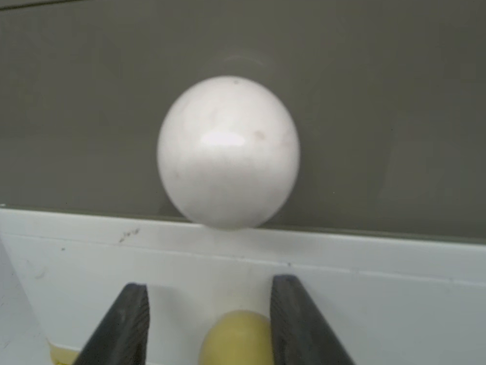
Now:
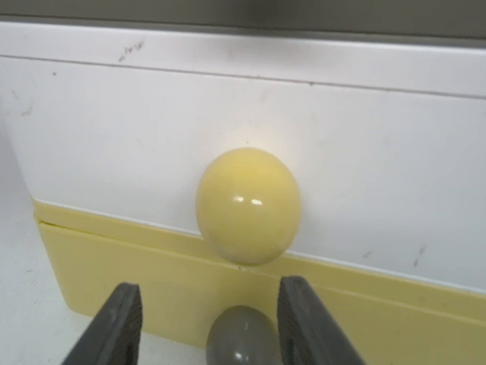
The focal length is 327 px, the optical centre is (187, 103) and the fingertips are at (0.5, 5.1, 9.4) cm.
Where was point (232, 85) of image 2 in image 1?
[221, 262]
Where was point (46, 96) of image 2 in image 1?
[56, 265]
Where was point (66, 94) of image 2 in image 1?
[75, 264]
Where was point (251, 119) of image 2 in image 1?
[242, 289]
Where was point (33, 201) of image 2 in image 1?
[49, 343]
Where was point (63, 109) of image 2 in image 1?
[74, 273]
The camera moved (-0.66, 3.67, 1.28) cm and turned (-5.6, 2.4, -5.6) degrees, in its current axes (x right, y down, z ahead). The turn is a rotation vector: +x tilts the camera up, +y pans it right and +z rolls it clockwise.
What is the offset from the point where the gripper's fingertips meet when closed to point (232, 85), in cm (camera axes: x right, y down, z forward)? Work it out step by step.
Same point in image 1: (221, 262)
Lens distortion: small, but non-square pixels can throw off triangulation
Depth: about 9.0 cm
Right of the camera = (x - centre x) * depth / focal length = (232 - 187) * 9.0 / 327 = 1.2 cm
Down from the camera = (y - centre y) * depth / focal length = (85 - 103) * 9.0 / 327 = -0.5 cm
From the fingertips = (right, down, depth) - fingertips = (1.2, -0.5, 9.0) - (0.5, 5.1, 9.4) = (0.7, -5.6, -0.4) cm
If I closed now, would that point be between the fingertips? no
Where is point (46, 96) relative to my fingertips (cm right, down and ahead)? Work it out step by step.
Same point in image 1: (56, 265)
Lens distortion: small, but non-square pixels can throw off triangulation
Depth: about 10.9 cm
Right of the camera = (x - centre x) * depth / focal length = (46 - 187) * 10.9 / 327 = -4.7 cm
Down from the camera = (y - centre y) * depth / focal length = (96 - 103) * 10.9 / 327 = -0.2 cm
From the fingertips = (right, down, depth) - fingertips = (-4.7, -0.2, 10.9) - (0.5, 5.1, 9.4) = (-5.2, -5.3, 1.5) cm
If I closed now, would that point be between the fingertips? no
